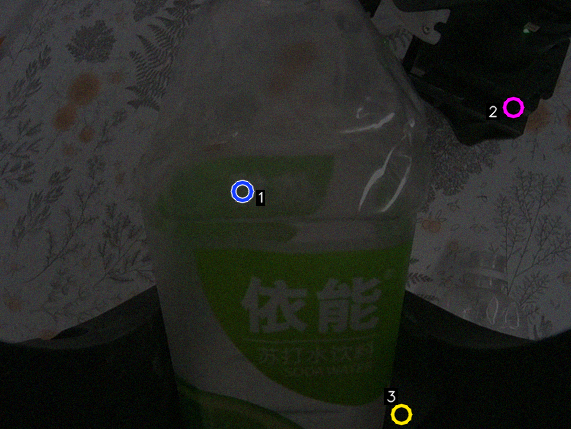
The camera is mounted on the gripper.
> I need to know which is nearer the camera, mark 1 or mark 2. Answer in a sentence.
Weighing mark 1 against mark 2 for camera distance, the nearer is mark 1.
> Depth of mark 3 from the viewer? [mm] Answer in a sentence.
The photo places mark 3 at a depth of 81 mm.
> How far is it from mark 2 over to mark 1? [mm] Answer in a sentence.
In the real scene, mark 2 and mark 1 are separated by 277 mm, point to point.
